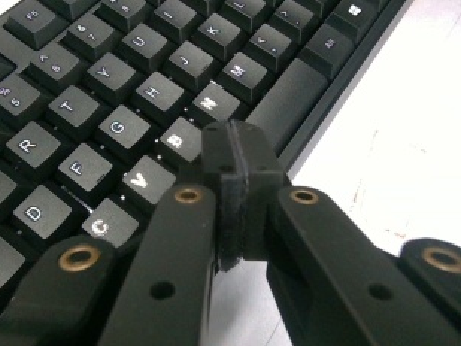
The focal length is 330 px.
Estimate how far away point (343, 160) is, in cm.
13.6
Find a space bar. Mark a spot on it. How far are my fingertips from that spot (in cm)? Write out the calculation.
Where the fingertips would meet: at (220, 164), depth ~ 10.8 cm
Space bar: at (285, 93), depth ~ 12.4 cm
Ahead = object depth - fingertip depth = 12.4 - 10.8 = 1.6 cm
Right of the fingertips ~ 2.6 cm
Down from the fingertips ~ -2.8 cm
Total distance = sqrt(ahead**2 + right**2 + down**2) = sqrt(1.6**2 + 2.6**2 + (-2.8)**2) = 4.1 cm
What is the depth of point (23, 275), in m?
0.10
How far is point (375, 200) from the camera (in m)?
0.13
